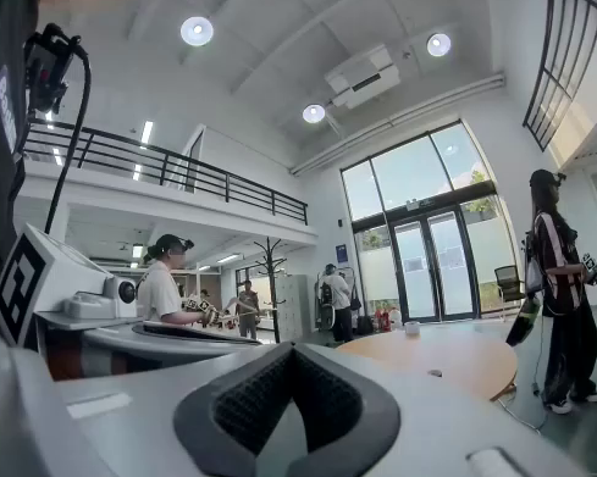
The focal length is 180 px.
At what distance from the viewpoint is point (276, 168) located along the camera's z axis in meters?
4.878

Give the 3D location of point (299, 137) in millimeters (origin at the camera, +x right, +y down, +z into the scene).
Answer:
(43, -2996, 5124)

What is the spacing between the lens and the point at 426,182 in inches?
140.73

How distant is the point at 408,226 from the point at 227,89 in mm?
5353

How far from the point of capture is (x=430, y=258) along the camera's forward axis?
3399 millimetres

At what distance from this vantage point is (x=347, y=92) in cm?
328.7

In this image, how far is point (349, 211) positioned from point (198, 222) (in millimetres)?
3482

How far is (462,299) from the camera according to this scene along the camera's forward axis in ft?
9.305

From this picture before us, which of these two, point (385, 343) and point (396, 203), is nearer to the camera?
point (385, 343)

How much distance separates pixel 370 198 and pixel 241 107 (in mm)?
3958

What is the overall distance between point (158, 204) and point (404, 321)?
16.459 ft

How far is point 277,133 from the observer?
16.202 feet

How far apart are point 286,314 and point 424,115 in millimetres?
6029

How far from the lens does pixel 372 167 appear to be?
4.431 m

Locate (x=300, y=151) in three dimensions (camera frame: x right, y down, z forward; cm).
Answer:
(8.1, -267.5, 544.6)

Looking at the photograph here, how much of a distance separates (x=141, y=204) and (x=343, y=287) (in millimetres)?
3445

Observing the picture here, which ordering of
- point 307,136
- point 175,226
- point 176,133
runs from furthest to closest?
point 307,136, point 176,133, point 175,226

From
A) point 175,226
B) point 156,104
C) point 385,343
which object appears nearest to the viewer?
point 385,343

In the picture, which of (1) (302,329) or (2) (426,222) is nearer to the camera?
(2) (426,222)

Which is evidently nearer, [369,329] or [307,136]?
[369,329]

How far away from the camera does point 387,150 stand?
423.5 cm

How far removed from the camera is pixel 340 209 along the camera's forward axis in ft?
15.035

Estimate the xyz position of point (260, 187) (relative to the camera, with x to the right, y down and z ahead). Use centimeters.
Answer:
(-84.2, -115.8, 403.7)
